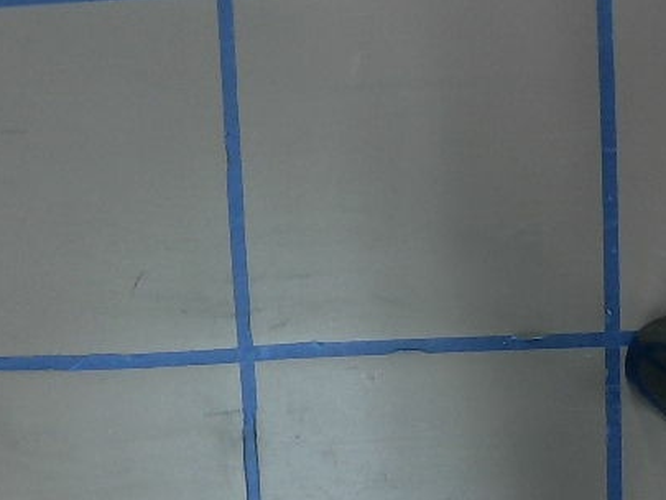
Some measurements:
Give me the range from the camera to the point at (329, 379).
[a] 117.7 cm
[b] 50.5 cm
[c] 77.1 cm
[d] 179.8 cm
Answer: b
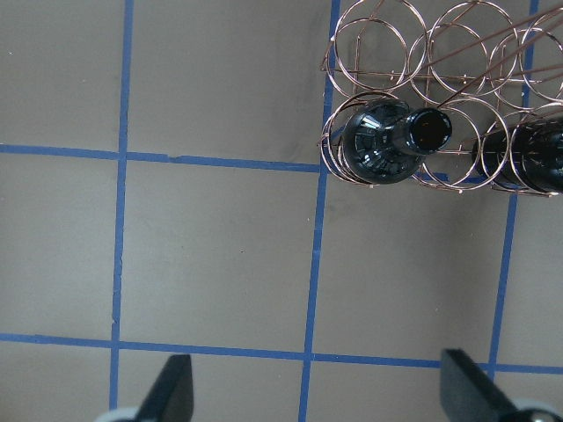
Give me the range from the camera to the point at (81, 205).
[a] 50.0 cm
[b] 107.6 cm
[c] 23.3 cm
[d] 231.2 cm
Answer: a
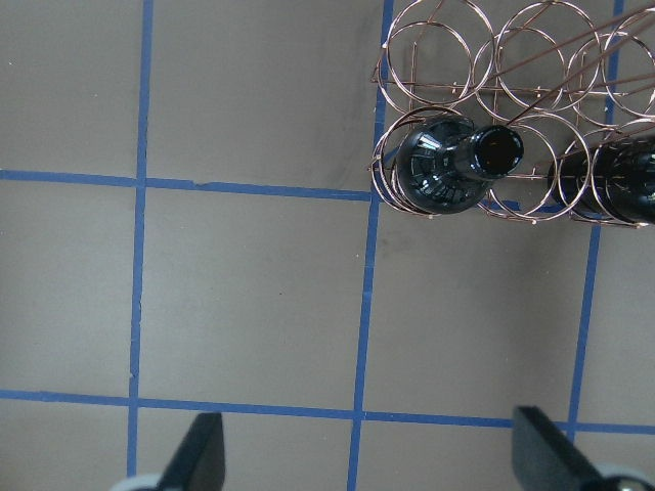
Give me the range from the camera to the point at (554, 363).
[a] 213.6 cm
[b] 105.4 cm
[c] 52.0 cm
Answer: c
